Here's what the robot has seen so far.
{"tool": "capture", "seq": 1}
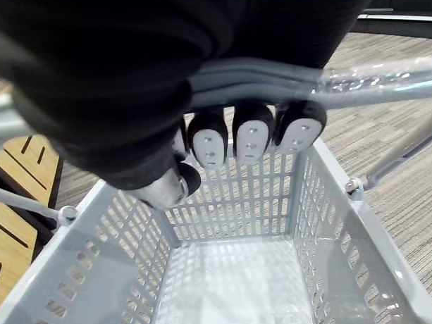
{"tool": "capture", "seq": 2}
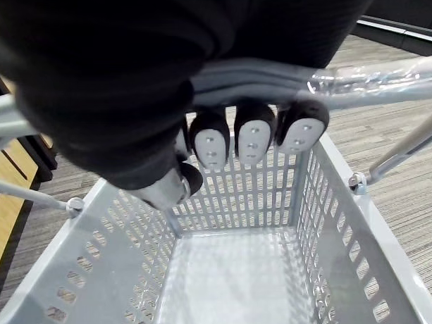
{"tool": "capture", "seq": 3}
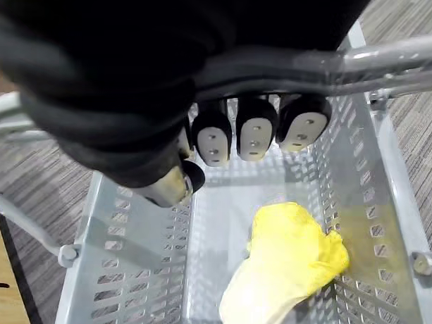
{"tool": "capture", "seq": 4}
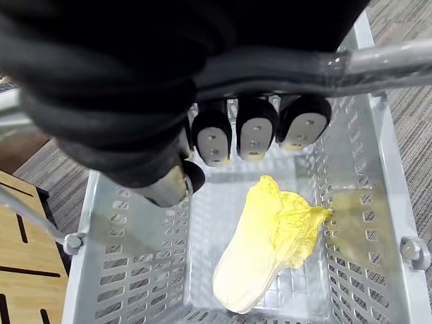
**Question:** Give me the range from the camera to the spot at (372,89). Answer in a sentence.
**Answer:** The camera sees the spot at (372,89) at a depth of 7.1 cm.

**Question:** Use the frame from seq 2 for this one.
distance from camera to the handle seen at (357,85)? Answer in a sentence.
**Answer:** The handle seen at (357,85) lies at roughly 7.3 cm from the camera.

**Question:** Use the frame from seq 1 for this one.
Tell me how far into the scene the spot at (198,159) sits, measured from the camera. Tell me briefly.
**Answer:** The depth of the spot at (198,159) is 9.5 cm.

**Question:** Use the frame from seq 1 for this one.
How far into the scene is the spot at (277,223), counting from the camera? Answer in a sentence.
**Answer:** Measured from the camera, the spot at (277,223) is 33.6 cm away.

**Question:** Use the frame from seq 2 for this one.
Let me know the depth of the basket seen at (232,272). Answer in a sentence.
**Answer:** The camera sees the basket seen at (232,272) at a depth of 32.4 cm.

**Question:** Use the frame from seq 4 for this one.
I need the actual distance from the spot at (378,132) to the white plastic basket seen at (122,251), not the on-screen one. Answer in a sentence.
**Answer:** Measured in 3D, the distance from the spot at (378,132) to the white plastic basket seen at (122,251) is 23.2 cm.

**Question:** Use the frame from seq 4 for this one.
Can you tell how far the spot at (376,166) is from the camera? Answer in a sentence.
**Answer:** From where the picture was taken, the spot at (376,166) is about 13.7 cm away.

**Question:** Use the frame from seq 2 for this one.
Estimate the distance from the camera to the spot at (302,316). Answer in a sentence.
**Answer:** The z-distance from the camera to the spot at (302,316) is 27.1 cm.

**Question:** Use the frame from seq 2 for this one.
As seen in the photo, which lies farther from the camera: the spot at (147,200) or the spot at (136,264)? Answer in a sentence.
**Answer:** Between the spot at (147,200) and the spot at (136,264), the more distant from the lens is the spot at (136,264).

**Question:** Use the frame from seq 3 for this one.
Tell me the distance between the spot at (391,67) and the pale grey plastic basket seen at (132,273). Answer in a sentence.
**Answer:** The segment joining the spot at (391,67) and the pale grey plastic basket seen at (132,273) has a length of 23.5 cm.

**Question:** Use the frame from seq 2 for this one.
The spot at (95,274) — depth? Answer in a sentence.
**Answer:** Seen from the camera, the spot at (95,274) lies at a depth of 18.5 cm.

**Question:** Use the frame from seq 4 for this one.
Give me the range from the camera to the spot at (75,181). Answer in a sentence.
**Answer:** The z-distance from the camera to the spot at (75,181) is 83.3 cm.

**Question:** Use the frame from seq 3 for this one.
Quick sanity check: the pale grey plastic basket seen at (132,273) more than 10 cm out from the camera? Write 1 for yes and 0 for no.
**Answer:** 1

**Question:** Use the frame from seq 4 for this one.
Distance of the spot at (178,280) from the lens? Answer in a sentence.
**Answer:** The camera sees the spot at (178,280) at a depth of 28.9 cm.

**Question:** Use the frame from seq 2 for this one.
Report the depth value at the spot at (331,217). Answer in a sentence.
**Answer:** The spot at (331,217) appears at a camera distance of 19.6 cm.

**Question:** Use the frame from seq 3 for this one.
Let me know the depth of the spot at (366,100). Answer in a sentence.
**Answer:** The distance between the lens and the spot at (366,100) is 15.0 cm.

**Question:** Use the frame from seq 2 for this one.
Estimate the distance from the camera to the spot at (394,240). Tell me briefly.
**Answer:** The spot at (394,240) is at a depth of 12.2 cm.

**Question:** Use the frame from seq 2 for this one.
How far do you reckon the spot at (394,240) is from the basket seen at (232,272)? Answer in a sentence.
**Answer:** distance from the spot at (394,240) to the basket seen at (232,272) is roughly 25.0 cm

